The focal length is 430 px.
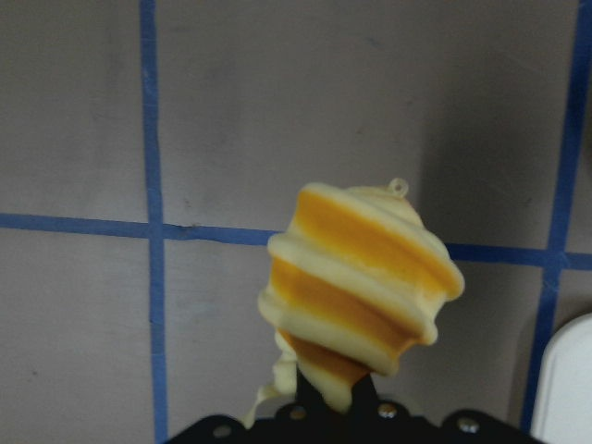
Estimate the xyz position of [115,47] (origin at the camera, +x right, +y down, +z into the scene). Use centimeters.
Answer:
(-10.9, -10.4, 25.5)

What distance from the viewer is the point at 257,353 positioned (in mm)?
281

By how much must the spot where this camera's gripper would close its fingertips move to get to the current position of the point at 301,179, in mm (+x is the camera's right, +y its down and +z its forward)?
(-10, -83, 96)

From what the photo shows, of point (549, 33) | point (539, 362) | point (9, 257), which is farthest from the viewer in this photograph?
point (9, 257)

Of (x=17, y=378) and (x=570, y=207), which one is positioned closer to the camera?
(x=570, y=207)

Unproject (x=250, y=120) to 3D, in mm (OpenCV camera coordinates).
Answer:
(-28, -60, 254)

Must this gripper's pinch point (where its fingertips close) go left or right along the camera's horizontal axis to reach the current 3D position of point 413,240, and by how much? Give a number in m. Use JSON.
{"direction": "right", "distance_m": 0.022}

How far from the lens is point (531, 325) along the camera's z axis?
0.255 m

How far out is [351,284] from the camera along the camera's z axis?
12.2 cm

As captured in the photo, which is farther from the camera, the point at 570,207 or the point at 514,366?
the point at 514,366

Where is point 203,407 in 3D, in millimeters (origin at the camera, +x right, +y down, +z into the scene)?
(-64, 127, 293)

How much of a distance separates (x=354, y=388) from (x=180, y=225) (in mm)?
175

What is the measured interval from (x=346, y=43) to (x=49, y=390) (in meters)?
0.308

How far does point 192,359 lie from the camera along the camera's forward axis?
288 millimetres

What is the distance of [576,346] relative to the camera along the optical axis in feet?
0.824

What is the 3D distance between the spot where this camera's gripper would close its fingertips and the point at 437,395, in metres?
0.144

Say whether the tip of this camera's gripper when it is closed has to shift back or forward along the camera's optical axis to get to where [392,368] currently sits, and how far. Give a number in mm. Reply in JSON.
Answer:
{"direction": "back", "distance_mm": 33}

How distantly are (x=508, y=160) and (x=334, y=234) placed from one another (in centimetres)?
16.0

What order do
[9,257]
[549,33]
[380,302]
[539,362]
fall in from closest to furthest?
1. [380,302]
2. [549,33]
3. [539,362]
4. [9,257]

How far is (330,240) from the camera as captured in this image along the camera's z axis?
12.7 centimetres

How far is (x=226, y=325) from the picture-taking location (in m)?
0.280

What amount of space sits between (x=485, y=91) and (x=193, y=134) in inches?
6.61

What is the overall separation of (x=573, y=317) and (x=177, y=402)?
0.844ft

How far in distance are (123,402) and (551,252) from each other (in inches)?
11.58

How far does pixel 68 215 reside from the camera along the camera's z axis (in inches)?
11.00

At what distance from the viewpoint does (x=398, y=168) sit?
248mm
